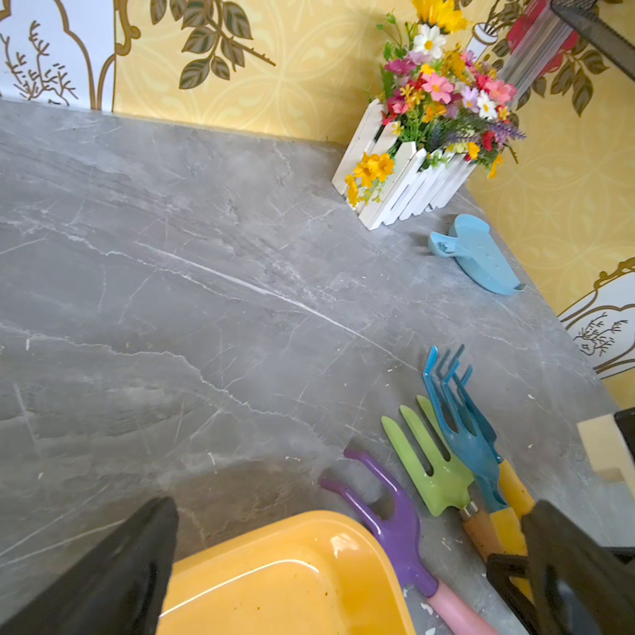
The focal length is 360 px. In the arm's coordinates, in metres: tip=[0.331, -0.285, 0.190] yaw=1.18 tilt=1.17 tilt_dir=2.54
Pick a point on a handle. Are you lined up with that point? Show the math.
Handle: at (449, 604)
Where the gripper would land, going straight down: (236, 563)
Error right in the image ≈ 0.173 m
Error up in the image ≈ -0.014 m
Image right, in the arm's axes = (cos(yaw), sin(yaw)) = (cos(1.18), sin(1.18)) = (0.381, 0.925)
Image up, in the arm's axes = (-sin(yaw), cos(yaw)) = (-0.925, 0.381)
Move = error right × image right + error up × image up = 0.173 × (0.381, 0.925) + (-0.014) × (-0.925, 0.381) = (0.079, 0.155) m
Goal = tip + move = (0.331, -0.285) + (0.079, 0.155) = (0.410, -0.130) m
Distance to move = √(0.079² + 0.155²) = 0.174 m
Lined up (within 0.02 m)? 0.174 ≥ 0.02, so no
